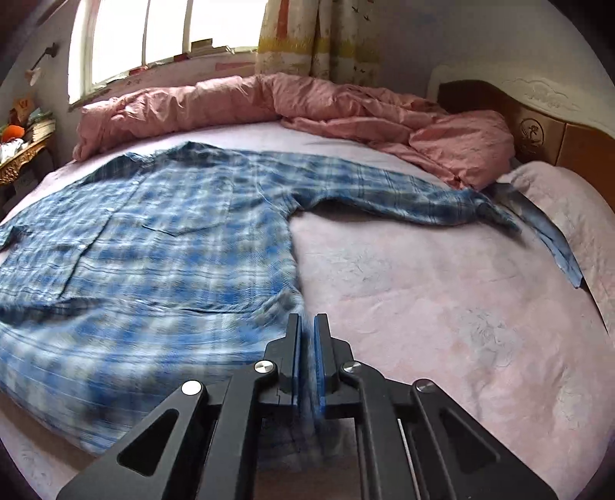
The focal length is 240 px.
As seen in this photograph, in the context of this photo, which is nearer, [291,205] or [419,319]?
[419,319]

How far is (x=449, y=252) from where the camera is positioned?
0.816 feet

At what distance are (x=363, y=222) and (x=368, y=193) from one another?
61 millimetres

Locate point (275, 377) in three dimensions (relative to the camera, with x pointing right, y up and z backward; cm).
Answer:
(-1.1, -4.1, -7.5)

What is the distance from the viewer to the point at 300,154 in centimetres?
43.4

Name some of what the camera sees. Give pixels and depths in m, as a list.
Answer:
- salmon-pink quilt (346, 112): 0.603 m
- blue-and-white plaid shirt (162, 246): 0.219 m
- pale pink sheet (442, 308): 0.181 m

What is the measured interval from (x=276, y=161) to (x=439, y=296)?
1.125ft

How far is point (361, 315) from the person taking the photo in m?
0.17

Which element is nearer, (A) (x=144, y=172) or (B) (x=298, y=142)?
(A) (x=144, y=172)

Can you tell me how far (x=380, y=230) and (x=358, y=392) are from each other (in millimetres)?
228

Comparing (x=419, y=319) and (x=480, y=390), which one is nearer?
(x=480, y=390)

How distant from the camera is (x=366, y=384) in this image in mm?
69

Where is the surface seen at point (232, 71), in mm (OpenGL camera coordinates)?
(-354, 889, -812)

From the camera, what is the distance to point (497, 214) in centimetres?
31.2

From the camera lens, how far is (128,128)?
59.7cm

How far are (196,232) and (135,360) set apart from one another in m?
0.16

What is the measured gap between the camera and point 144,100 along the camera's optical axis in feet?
2.02

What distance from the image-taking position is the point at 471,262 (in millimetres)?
235
